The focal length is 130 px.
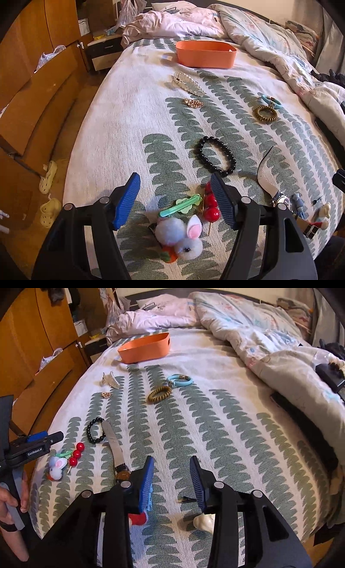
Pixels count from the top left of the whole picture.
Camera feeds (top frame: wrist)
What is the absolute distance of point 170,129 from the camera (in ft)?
0.745

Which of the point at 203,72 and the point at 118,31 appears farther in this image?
the point at 118,31

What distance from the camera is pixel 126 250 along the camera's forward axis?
4.45 inches

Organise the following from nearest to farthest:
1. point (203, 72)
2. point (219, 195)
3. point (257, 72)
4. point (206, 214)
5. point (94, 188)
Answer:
1. point (219, 195)
2. point (206, 214)
3. point (94, 188)
4. point (203, 72)
5. point (257, 72)

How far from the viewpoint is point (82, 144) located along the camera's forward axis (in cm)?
21.7

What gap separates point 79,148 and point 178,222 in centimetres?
22.5

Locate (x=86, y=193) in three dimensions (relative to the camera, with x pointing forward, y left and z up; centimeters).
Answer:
(16.1, 13.3, -8.1)

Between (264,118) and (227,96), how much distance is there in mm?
106

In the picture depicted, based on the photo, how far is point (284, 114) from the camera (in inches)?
9.27

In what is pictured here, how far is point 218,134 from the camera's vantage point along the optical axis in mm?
226

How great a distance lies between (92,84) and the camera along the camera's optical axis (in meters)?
1.136

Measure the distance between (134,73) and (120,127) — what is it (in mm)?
217

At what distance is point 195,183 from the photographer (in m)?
0.172

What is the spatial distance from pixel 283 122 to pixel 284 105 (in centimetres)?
12.1

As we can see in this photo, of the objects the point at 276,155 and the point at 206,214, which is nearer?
the point at 206,214

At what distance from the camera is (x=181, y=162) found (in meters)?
0.192

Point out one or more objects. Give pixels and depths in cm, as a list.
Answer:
- red berry pick (211, 209): 13.7 cm
- bed (120, 120): 23.3 cm

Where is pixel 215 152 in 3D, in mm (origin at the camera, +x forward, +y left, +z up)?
(206, -68, -20)
